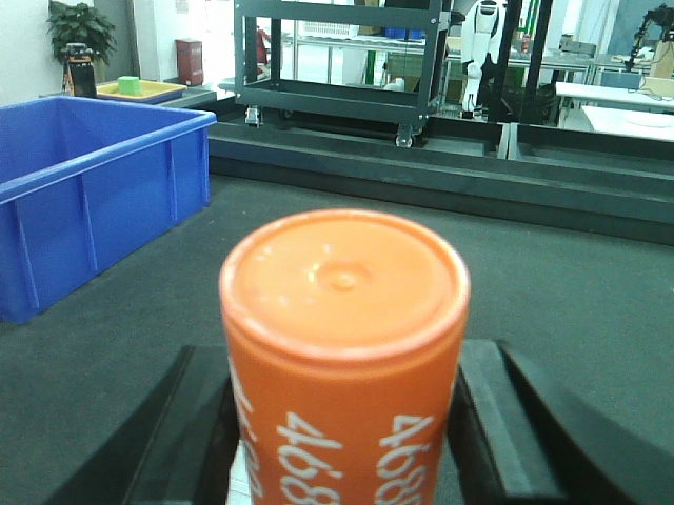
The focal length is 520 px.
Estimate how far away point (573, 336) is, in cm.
65.6
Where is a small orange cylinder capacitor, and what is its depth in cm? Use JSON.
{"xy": [344, 348], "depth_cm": 8.1}
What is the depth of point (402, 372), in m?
0.083
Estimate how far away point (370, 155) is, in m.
1.196
